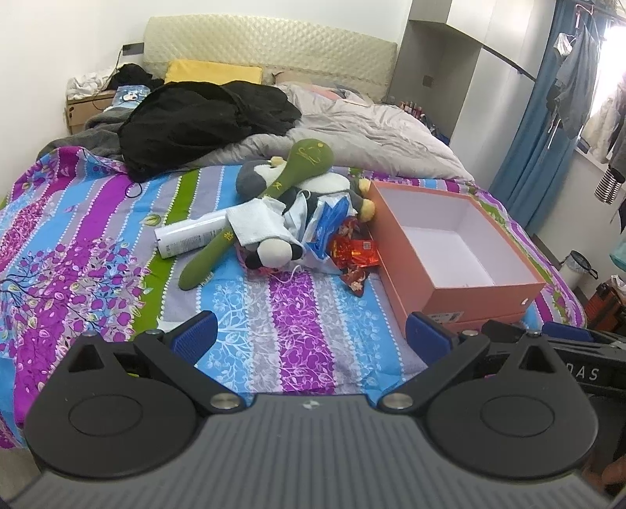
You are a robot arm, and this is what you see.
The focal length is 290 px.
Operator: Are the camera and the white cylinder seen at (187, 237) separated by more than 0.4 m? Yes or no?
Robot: Yes.
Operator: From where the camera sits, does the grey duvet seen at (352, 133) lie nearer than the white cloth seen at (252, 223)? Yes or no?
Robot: No.
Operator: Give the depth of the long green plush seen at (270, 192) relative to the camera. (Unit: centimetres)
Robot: Approx. 56.7 cm.
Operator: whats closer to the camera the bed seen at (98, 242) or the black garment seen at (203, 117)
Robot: The bed.
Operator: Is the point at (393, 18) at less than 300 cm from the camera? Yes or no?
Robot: Yes.
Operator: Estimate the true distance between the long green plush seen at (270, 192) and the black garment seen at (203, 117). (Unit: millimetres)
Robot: Approx. 328 mm.
